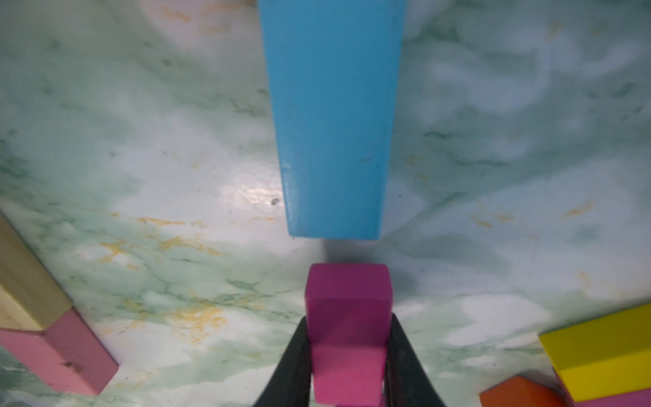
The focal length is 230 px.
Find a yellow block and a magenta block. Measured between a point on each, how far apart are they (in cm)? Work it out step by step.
Yellow block: at (600, 352), depth ~ 9.1 cm
Magenta block: at (349, 293), depth ~ 7.3 cm
Gap across the image ~ 10.6 cm
Depth gap = 9.1 - 7.3 = 1.8 cm
Straight-line distance = sqrt(gap across the image**2 + depth gap**2) = sqrt(10.6**2 + 1.8**2) = 10.8 cm
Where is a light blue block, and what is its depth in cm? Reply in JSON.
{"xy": [331, 41], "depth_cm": 4.6}
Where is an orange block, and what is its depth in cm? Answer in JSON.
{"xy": [516, 392], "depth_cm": 12.0}
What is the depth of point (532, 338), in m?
0.109
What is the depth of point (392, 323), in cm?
8.4
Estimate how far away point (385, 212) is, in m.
0.080
